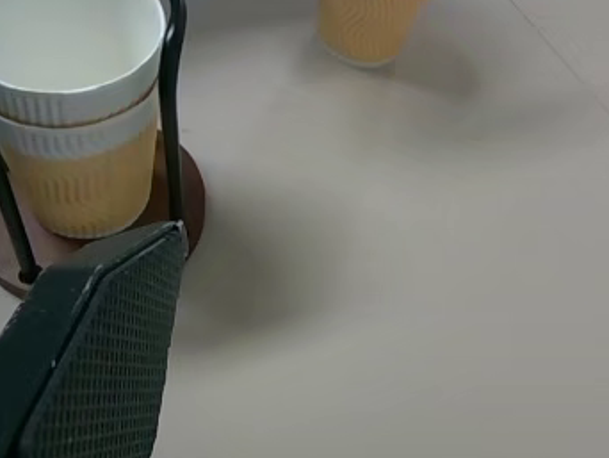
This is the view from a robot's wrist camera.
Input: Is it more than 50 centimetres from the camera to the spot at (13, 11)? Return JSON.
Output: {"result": false}
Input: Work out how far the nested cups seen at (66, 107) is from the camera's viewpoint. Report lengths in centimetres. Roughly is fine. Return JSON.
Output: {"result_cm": 24}
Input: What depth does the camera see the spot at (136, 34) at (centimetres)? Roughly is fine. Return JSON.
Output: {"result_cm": 27}
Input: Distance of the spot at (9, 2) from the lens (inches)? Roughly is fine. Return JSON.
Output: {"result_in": 10}
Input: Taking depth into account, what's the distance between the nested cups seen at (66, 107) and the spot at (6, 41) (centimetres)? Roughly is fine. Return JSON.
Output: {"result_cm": 5}
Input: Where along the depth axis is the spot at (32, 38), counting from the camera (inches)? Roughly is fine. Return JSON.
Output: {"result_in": 11}
